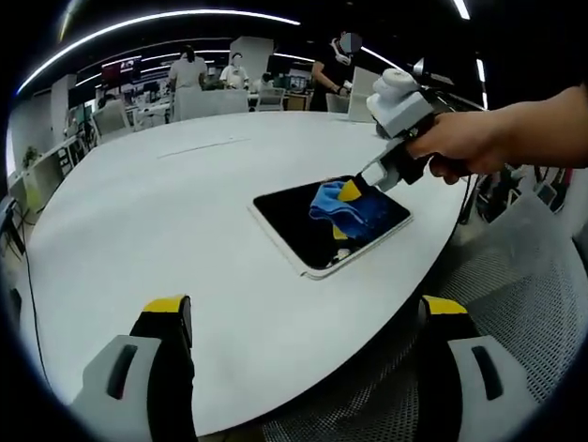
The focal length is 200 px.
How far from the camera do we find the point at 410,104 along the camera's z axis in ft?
0.532

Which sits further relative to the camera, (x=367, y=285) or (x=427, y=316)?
(x=367, y=285)

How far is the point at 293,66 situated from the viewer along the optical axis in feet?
11.261

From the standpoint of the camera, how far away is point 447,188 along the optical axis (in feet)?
1.558

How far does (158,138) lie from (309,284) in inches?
34.64

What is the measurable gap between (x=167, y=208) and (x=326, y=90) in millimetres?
1745

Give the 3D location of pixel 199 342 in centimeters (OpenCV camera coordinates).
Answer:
(-8.6, 10.8, 13.8)

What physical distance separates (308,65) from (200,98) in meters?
3.983

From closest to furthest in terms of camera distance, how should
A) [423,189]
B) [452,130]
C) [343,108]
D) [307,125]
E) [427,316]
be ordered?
[427,316] < [452,130] < [423,189] < [307,125] < [343,108]

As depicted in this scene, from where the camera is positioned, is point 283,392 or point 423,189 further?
point 423,189

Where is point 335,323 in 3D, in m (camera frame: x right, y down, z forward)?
(0.038, 0.096, 0.167)

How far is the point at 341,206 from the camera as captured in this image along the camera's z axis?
27.8 cm

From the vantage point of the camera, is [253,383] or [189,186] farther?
[189,186]

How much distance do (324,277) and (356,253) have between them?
55mm

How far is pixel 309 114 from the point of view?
112.0cm

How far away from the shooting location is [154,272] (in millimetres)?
189

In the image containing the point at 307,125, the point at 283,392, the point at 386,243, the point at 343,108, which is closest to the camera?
the point at 283,392

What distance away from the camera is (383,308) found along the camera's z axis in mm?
180

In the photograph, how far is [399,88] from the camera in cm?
16.0

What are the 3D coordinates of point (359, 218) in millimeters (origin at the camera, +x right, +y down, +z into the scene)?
(94, -4, 274)

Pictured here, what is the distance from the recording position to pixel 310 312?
175 mm

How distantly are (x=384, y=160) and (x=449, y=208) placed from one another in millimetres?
312

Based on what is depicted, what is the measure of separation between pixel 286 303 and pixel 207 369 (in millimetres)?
100
